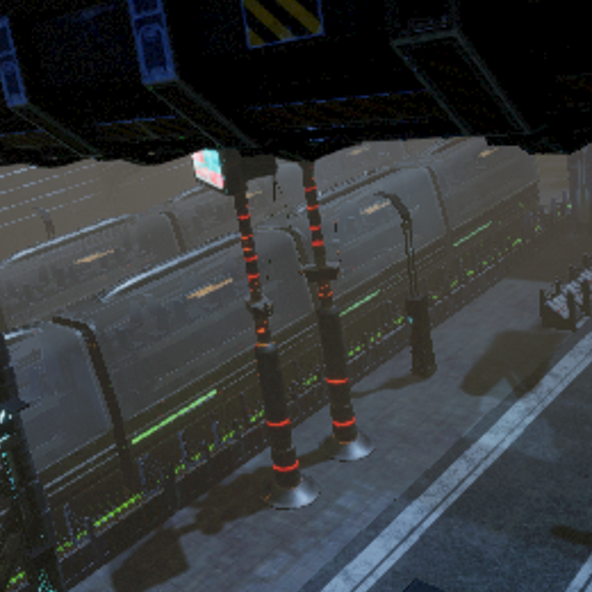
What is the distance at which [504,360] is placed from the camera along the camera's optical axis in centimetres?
2406

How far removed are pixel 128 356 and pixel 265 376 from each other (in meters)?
4.58

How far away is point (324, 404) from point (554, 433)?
5923 mm

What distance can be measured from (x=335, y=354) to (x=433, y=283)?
38.3ft

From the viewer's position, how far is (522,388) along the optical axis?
22392 mm

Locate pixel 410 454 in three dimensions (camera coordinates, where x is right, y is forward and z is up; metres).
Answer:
(2.66, 19.75, -3.92)

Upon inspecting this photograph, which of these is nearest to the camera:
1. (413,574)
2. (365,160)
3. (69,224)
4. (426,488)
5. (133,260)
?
(413,574)

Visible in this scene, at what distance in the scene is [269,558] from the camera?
1640cm

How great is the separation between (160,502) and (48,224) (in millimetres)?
15654

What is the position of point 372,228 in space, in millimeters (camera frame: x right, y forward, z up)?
(2510, 27412, 2494)

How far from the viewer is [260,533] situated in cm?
1719

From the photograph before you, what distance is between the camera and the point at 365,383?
77.3ft

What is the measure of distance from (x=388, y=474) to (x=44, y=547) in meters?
8.89

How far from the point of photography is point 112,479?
1830 centimetres

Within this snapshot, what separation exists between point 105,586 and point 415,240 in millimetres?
17528

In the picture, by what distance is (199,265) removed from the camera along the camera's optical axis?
32.6m

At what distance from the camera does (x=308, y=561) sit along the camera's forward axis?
16.3 m

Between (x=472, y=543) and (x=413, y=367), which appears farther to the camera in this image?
(x=413, y=367)

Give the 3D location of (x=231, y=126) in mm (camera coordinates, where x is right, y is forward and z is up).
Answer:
(-333, 3583, 845)

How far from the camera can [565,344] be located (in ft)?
80.9

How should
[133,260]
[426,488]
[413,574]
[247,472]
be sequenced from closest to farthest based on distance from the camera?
1. [413,574]
2. [426,488]
3. [247,472]
4. [133,260]

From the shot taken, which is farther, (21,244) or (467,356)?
(21,244)
